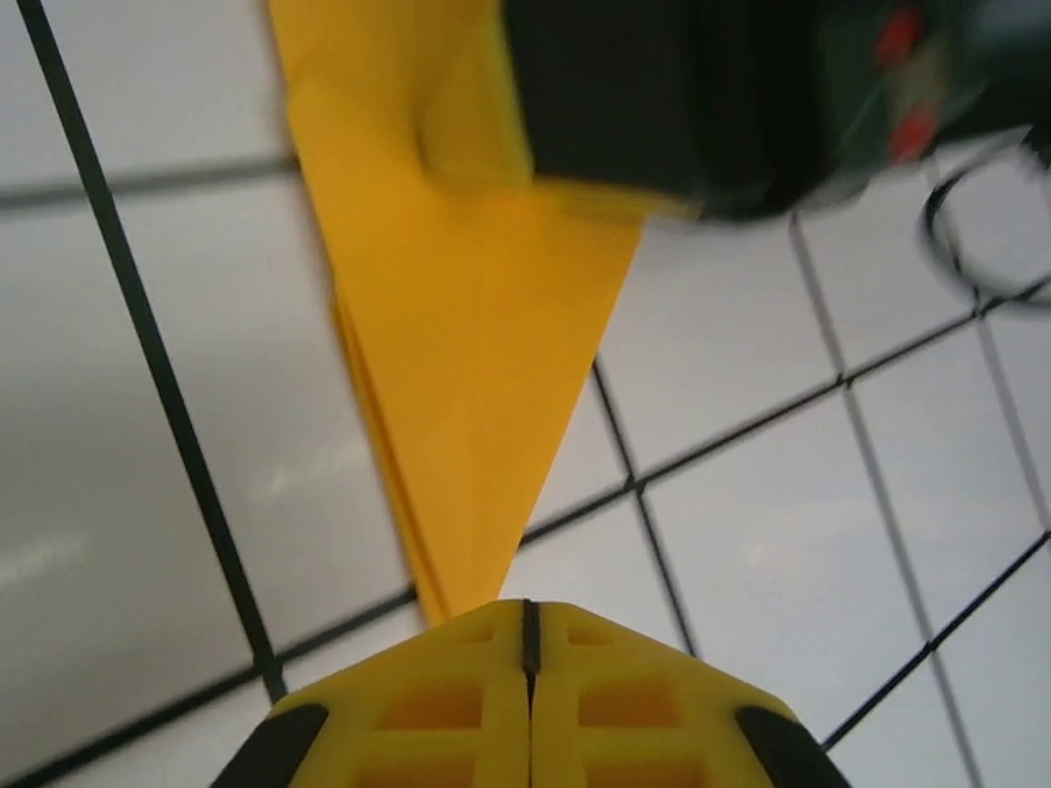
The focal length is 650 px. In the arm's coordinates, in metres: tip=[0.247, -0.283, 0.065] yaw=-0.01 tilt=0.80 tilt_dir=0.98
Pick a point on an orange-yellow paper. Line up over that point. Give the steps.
Orange-yellow paper: at (477, 296)
Spot straight below the gripper: (400, 592)
Gap right in the picture ~ 0.016 m
Gap up in the picture ~ 0.071 m
Picture right, in the arm's axes = (cos(yaw), sin(yaw)) = (cos(-0.01), sin(-0.01)) = (1.000, -0.010)
Picture up, in the arm's axes = (-sin(yaw), cos(yaw)) = (0.010, 1.000)
Move = gap right * picture right + gap up * picture up = 0.016 * (1.000, -0.010) + 0.071 * (0.010, 1.000) = (0.017, 0.071) m
New position = tip + move = (0.247, -0.283) + (0.017, 0.071) = (0.264, -0.212) m
Length of the move = sqrt(0.017**2 + 0.071**2) = 0.073 m
Lined up already (within 0.02 m)? 0.073 >= 0.02, so no
